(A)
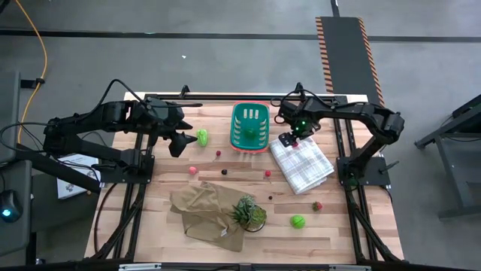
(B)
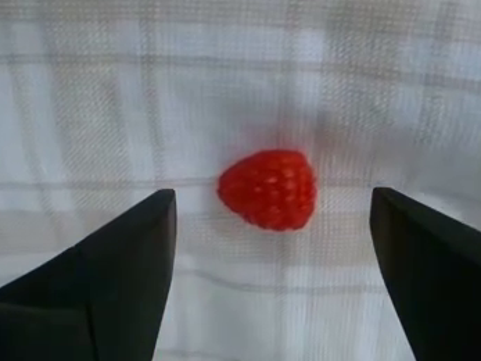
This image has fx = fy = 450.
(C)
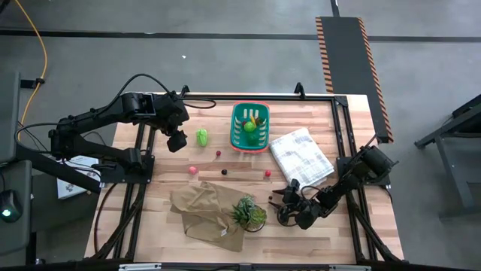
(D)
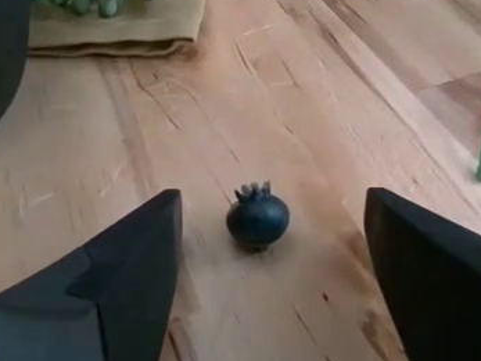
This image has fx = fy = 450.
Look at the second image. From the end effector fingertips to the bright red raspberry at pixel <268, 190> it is 16 mm.
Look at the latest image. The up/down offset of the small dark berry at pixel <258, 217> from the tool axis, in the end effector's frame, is 1 mm down.
